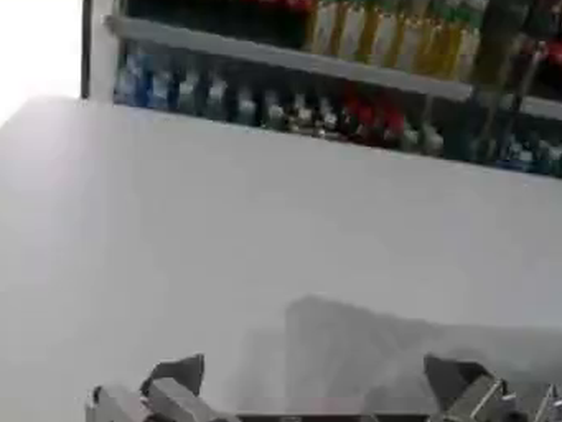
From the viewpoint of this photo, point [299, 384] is 27.9 cm away.
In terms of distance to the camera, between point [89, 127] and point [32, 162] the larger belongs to point [89, 127].
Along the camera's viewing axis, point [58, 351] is 26.8 cm out.
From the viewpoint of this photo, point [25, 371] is 25.2 cm away.
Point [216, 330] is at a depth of 30.4 cm.
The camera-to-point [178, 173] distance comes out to 46.8 cm.
